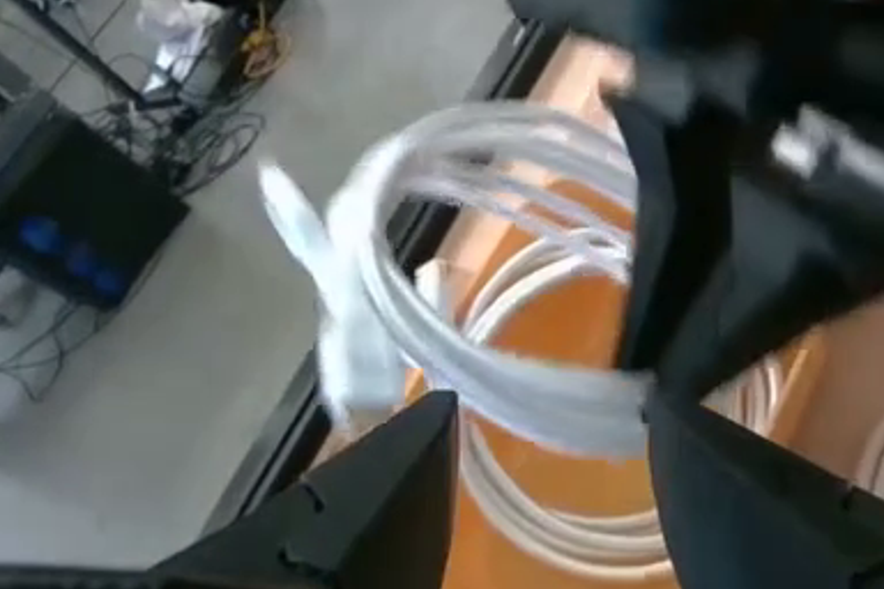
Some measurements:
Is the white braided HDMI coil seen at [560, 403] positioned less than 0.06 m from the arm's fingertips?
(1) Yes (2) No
(2)
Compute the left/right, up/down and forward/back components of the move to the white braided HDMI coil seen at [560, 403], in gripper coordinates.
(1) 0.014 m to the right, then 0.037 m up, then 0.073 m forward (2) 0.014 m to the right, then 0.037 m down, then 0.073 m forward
(2)
